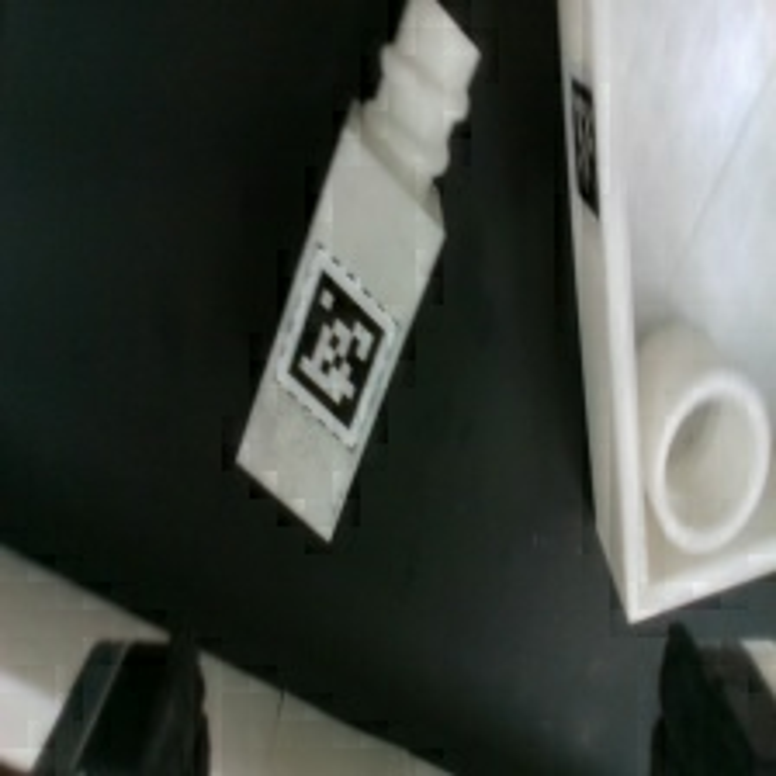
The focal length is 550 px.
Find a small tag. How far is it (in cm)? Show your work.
Position in the image: (337, 344)
Opposite edges: (292, 332), (384, 363)
Span in pixels = √((384 - 292)² + (363 - 332)²) = 97 px
Actual span ≈ 2.5 cm
Distance = focal length · actual span / span in pixels = 550 · 2.5 / 97 = 14.2 cm
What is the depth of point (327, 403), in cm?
15.2
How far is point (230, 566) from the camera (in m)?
0.197
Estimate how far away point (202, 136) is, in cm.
16.5
